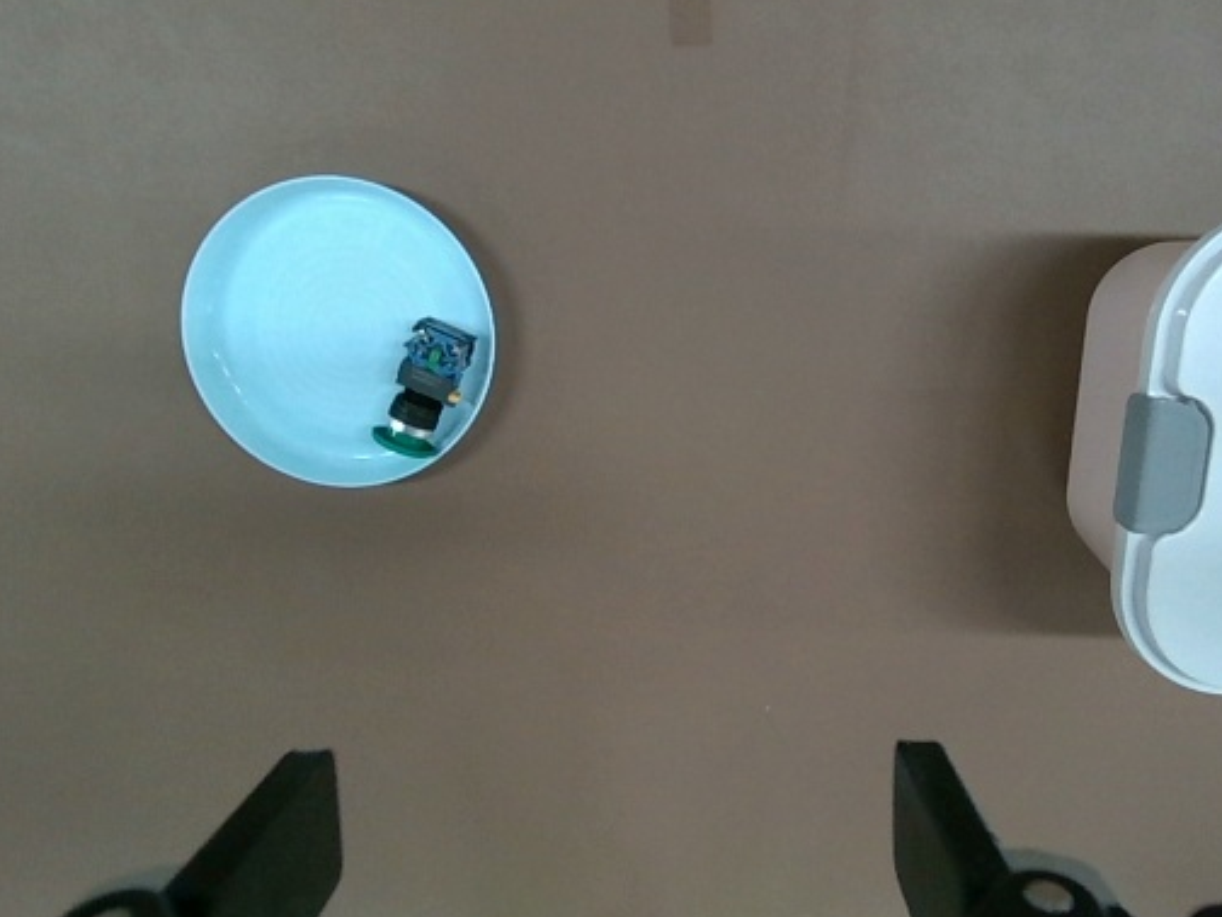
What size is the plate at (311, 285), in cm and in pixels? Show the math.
Real size ≈ 18.4 cm
Edges: (183, 332), (493, 332)
Size in the image = 493 - 183 = 310 px
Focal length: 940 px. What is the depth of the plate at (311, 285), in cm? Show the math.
Depth = focal length × real size / size in the image = 940 × 18.4 / 310 = 55.8 cm
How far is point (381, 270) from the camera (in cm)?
56.1
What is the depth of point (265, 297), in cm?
56.4
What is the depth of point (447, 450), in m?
0.563
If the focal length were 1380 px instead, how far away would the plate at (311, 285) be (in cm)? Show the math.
Depth = focal length × real size / size in the image = 1380 × 18.4 / 310 = 81.9 cm
